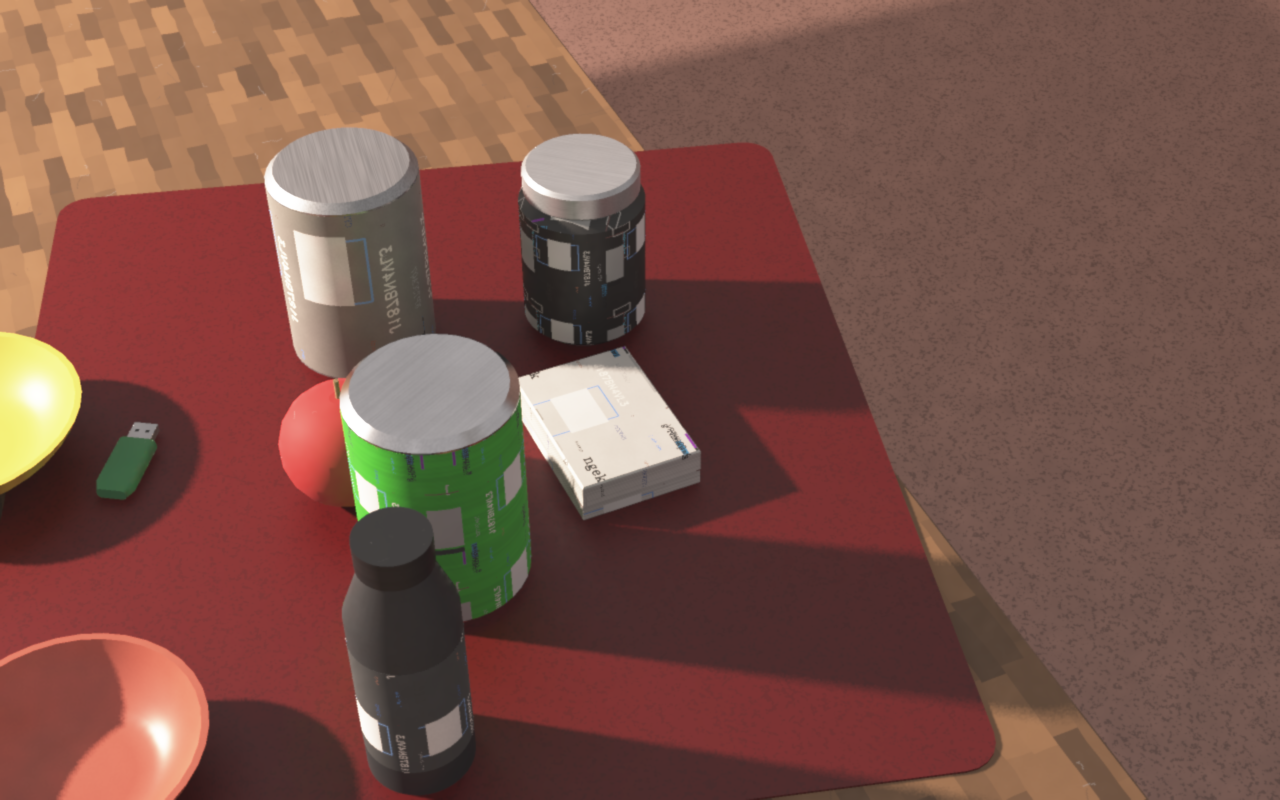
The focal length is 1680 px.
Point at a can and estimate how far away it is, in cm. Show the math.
Location: (446, 456)
Opposite edges: (352, 484), (525, 473)
Size in pixels = √((525 - 352)² + (484 - 473)²) = 173 px
True size ≈ 7.2 cm
Distance = focal length · true size / size in pixels = 1680 · 7.2 / 173 = 69.9 cm
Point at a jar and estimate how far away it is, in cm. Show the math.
Location: (582, 239)
Opposite edges: (582, 134), (582, 345)
Size in pixels = 345 - 134 = 211 px
True size ≈ 10.8 cm
Distance = focal length · true size / size in pixels = 1680 · 10.8 / 211 = 86.0 cm
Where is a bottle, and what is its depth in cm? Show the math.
Location: (407, 655)
Opposite edges: (349, 657), (464, 644)
Size in pixels = √((464 - 349)² + (657 - 644)²) = 116 px
True size ≈ 4.3 cm
Distance = focal length · true size / size in pixels = 1680 · 4.3 / 116 = 62.3 cm
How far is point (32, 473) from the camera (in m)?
0.780
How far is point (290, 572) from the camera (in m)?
0.759
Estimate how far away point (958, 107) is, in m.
2.520
